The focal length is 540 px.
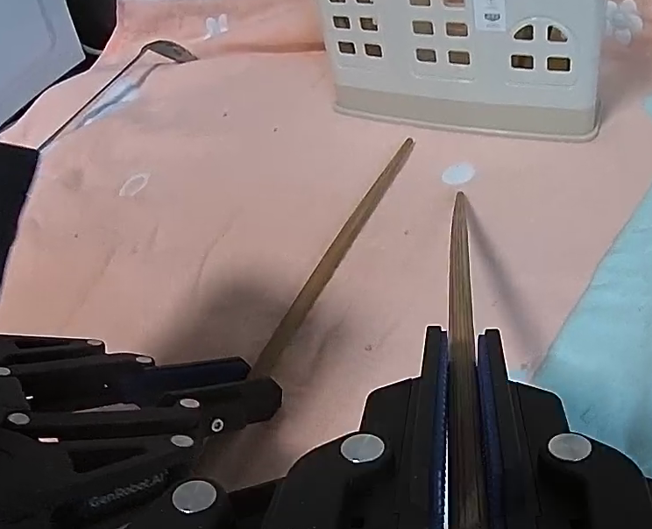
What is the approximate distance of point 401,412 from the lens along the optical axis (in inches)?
3.46

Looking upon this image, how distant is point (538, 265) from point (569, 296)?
0.080ft

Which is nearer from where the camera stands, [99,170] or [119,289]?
[119,289]

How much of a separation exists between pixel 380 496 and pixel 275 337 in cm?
18.6

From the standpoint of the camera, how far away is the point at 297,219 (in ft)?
1.028

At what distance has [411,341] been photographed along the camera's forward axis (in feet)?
0.774

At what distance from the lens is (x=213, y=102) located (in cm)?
45.1

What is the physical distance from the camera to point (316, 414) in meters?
0.220

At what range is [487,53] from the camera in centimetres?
29.5

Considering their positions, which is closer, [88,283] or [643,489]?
[643,489]

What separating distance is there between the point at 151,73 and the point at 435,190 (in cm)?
35.7

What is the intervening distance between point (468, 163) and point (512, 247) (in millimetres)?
79

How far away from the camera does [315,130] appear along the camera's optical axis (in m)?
0.381

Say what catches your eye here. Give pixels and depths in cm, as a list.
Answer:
- cream utensil holder [457,35]: 29.5 cm
- metal ladle [171,51]: 50.1 cm

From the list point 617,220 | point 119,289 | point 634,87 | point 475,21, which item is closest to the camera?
point 617,220

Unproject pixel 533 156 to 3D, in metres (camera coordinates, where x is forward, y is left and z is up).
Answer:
(0.308, -0.126, 0.066)

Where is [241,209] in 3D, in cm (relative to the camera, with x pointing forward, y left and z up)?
(33.2, 5.3, 3.3)

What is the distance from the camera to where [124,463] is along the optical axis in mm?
134
